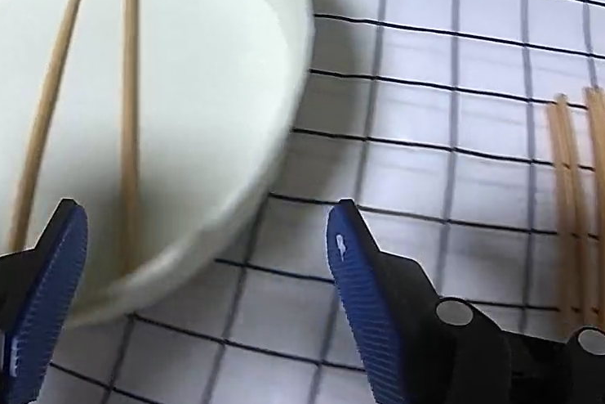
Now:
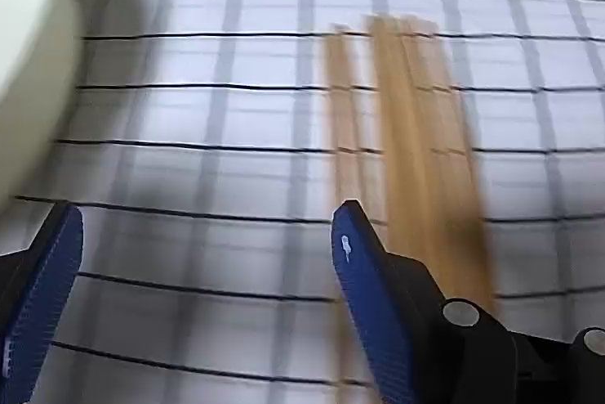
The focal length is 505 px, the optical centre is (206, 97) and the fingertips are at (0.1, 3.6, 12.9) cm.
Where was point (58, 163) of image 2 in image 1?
[263, 217]
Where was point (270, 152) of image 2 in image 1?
[503, 230]
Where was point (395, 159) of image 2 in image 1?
out of view
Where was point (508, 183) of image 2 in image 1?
out of view
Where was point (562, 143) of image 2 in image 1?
out of view
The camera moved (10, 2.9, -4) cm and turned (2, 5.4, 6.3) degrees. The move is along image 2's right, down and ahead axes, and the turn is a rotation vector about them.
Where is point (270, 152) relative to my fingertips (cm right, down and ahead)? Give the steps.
Match in image 1: (503, 230)
Lens distortion: too large to triangulate
Estimated depth ≈ 26.5 cm
Right of the camera = (x - centre x) * depth / focal length = (270 - 206) * 26.5 / 505 = 3.4 cm
Down from the camera = (y - centre y) * depth / focal length = (152 - 97) * 26.5 / 505 = 2.9 cm
From the fingertips = (right, down, depth) - fingertips = (3.4, 2.9, 26.5) - (0.1, 3.6, 12.9) = (3.3, -0.7, 13.6) cm
Between the fingers? no
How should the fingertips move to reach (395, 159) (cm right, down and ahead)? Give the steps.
Match in image 1: out of view, so can't triangulate
Estimated depth ≈ 24.5 cm
Right of the camera ≈ 9.7 cm
Down from the camera ≈ 3.2 cm
From the fingertips = (right, down, depth) - fingertips = (9.7, 3.2, 24.5) - (0.1, 3.6, 12.9) = (9.6, -0.4, 11.6) cm
Between the fingers? no
